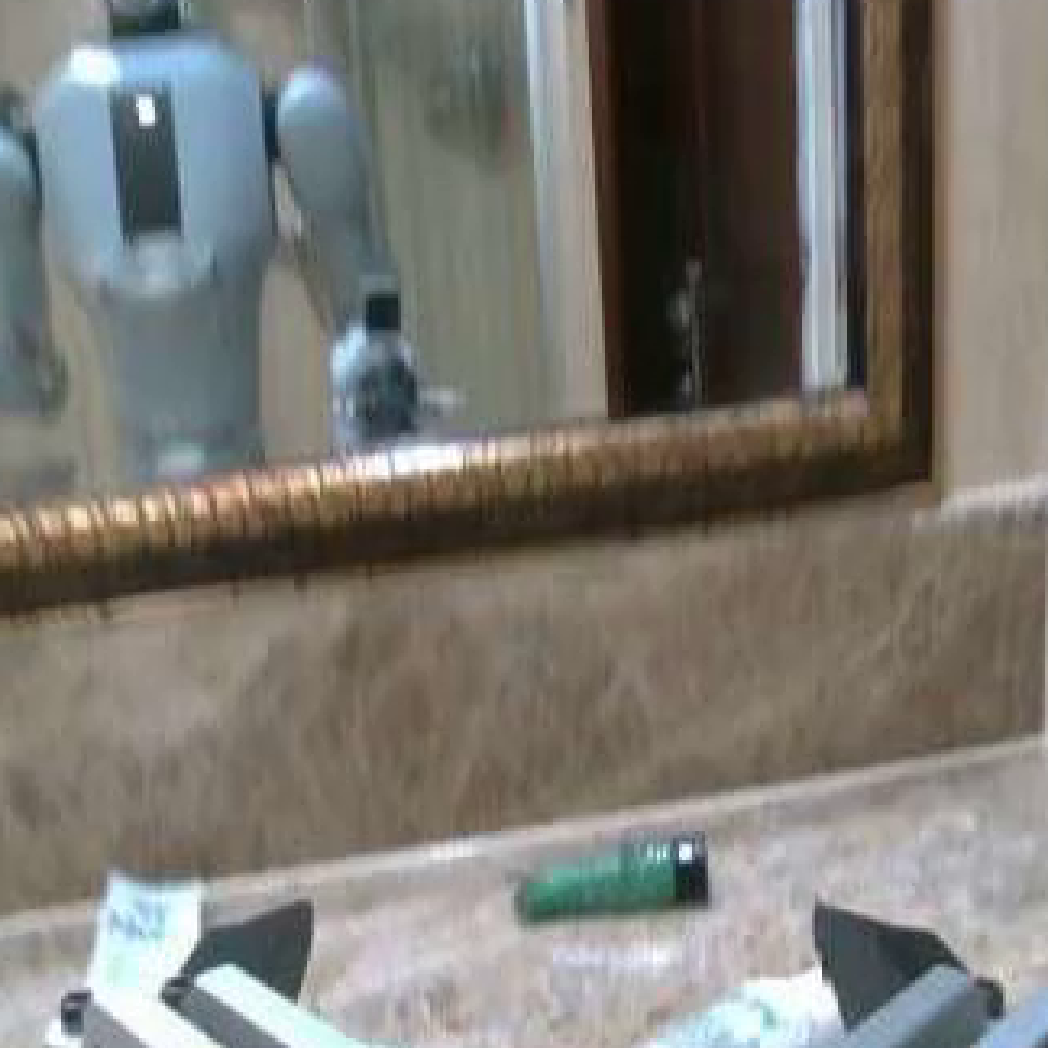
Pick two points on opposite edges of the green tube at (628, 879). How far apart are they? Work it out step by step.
Actual size ≈ 9.7 cm
Opposite edges: (520, 890), (707, 871)
Size in the image = √((707 - 520)² + (890 - 871)²) = 188 px
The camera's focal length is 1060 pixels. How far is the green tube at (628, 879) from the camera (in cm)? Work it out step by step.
Depth = focal length · actual size / size in the image = 1060 · 9.7 / 188 = 54.7 cm
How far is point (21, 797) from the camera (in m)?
0.589
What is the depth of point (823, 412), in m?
0.603
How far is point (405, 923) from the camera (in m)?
0.562
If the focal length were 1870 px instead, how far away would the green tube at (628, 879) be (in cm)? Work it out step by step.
Depth = focal length · actual size / size in the image = 1870 · 9.7 / 188 = 96.5 cm
